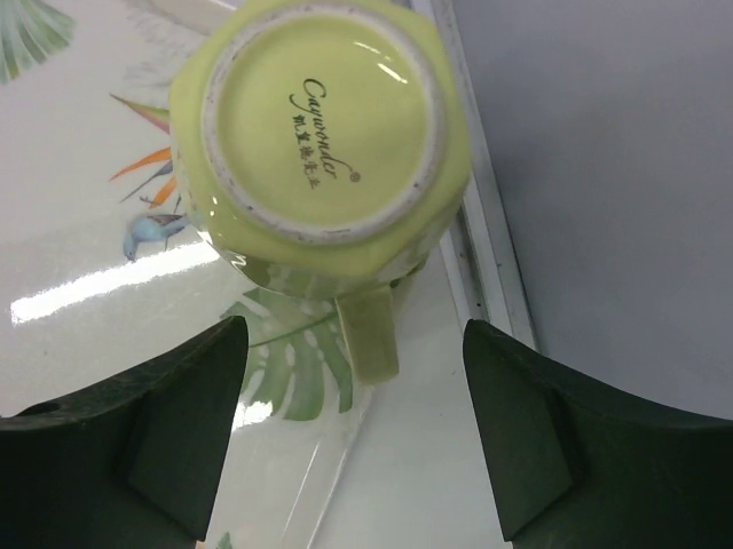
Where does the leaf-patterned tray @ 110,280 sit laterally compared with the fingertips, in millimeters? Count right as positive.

-106

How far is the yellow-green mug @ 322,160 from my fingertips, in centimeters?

7.3

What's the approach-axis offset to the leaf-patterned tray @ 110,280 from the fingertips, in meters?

0.039

